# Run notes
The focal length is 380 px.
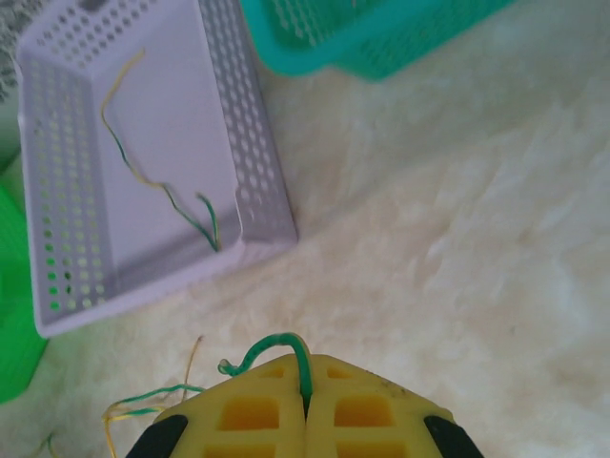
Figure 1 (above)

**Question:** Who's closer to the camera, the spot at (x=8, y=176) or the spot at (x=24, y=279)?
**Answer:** The spot at (x=24, y=279).

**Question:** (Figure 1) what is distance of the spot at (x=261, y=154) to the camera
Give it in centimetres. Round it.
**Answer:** 29 cm.

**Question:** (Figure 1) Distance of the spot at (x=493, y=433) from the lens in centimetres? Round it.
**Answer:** 23 cm.

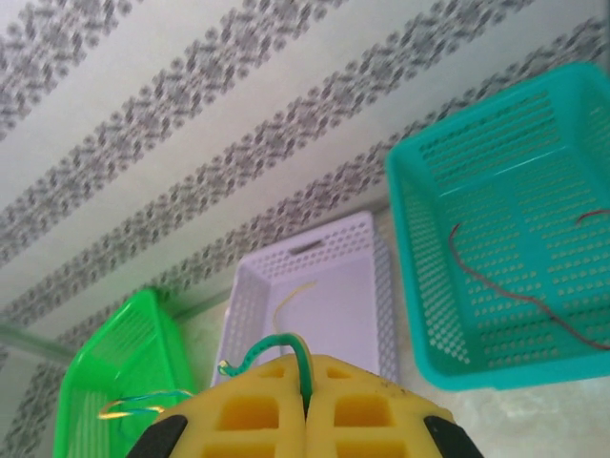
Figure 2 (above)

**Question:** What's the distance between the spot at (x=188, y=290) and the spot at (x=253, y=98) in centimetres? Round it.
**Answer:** 45 cm.

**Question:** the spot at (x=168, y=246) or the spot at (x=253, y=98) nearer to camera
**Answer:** The spot at (x=253, y=98).

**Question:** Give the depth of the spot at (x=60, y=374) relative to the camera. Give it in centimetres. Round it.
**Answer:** 89 cm.

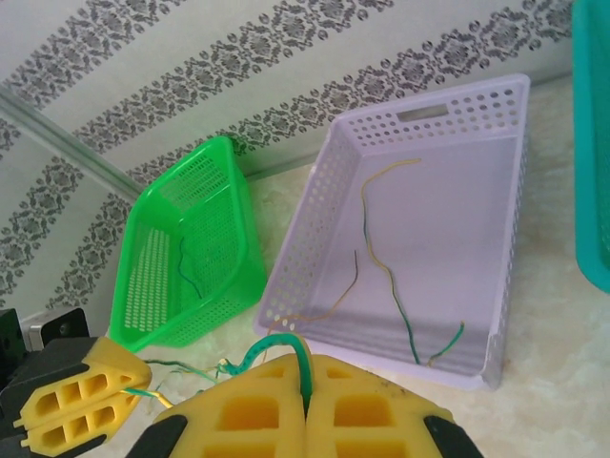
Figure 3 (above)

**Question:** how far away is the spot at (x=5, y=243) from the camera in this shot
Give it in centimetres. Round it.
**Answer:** 69 cm.

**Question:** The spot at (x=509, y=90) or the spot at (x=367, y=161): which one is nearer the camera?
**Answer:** The spot at (x=509, y=90).

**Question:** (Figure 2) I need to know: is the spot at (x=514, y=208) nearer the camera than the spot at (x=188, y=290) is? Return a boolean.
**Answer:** True

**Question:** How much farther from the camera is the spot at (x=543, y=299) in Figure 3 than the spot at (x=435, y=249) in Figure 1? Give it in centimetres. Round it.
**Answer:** 10 cm.

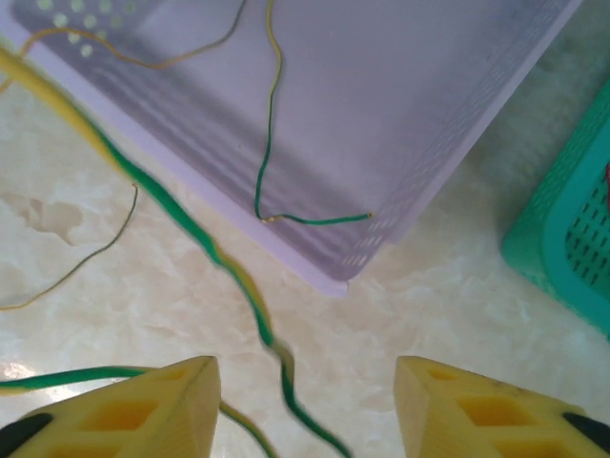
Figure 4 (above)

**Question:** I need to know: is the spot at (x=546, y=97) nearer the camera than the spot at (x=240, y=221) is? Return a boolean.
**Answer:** False

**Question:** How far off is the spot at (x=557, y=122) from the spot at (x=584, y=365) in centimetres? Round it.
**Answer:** 20 cm.

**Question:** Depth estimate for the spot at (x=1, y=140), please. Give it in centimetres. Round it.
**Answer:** 27 cm.

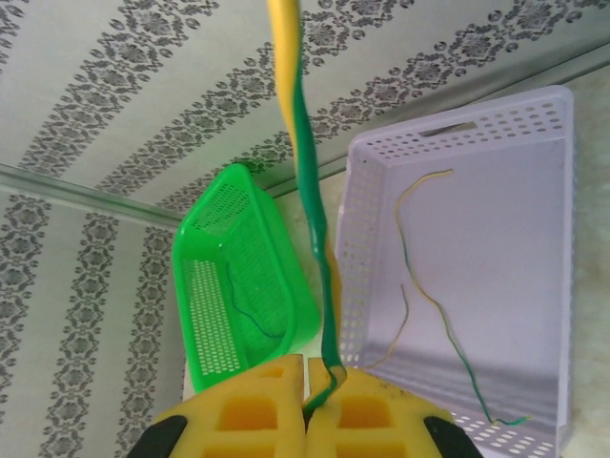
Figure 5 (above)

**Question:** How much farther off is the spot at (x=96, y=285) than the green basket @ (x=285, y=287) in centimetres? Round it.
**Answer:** 28 cm.

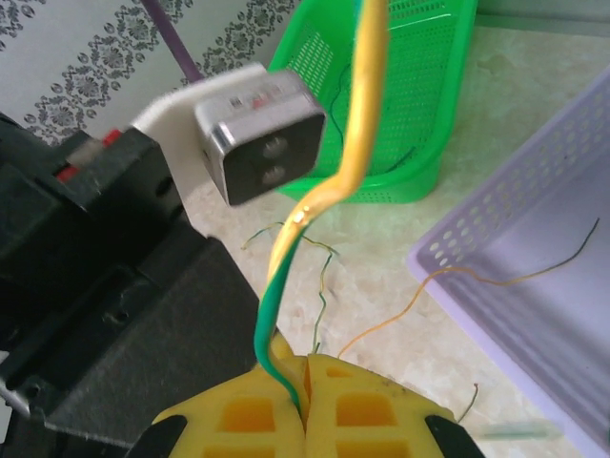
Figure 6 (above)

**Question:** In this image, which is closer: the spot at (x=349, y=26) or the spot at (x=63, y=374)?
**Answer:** The spot at (x=63, y=374).

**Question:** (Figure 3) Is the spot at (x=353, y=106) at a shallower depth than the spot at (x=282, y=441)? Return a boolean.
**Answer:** False

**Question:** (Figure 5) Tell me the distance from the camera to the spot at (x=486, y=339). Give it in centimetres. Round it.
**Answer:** 41 cm.

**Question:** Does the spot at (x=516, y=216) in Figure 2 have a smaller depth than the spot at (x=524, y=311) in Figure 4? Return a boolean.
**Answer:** False

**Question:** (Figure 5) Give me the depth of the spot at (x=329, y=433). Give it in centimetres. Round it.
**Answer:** 6 cm.

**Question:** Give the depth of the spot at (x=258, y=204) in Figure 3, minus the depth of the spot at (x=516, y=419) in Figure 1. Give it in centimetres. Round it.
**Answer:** 47 cm.

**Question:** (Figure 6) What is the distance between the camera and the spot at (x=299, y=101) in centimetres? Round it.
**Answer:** 13 cm.

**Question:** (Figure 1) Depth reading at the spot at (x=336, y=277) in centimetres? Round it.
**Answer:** 29 cm.

